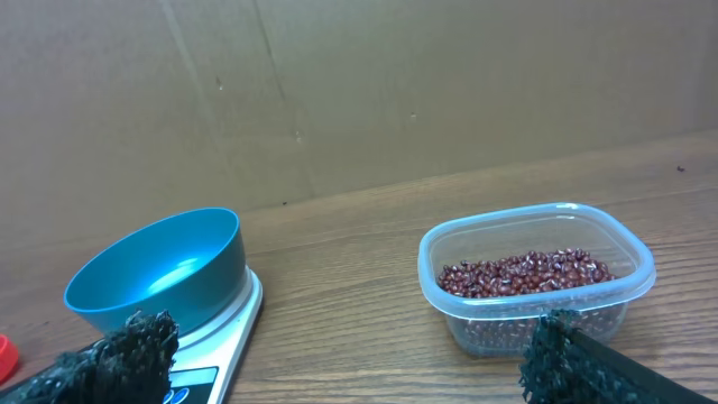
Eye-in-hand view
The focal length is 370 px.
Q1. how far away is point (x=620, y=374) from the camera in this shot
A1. 6.5 centimeters

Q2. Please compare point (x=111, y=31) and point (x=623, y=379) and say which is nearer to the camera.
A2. Point (x=623, y=379)

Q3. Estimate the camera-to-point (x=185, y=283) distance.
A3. 30.5 centimeters

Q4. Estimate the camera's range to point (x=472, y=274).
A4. 32.3 centimeters

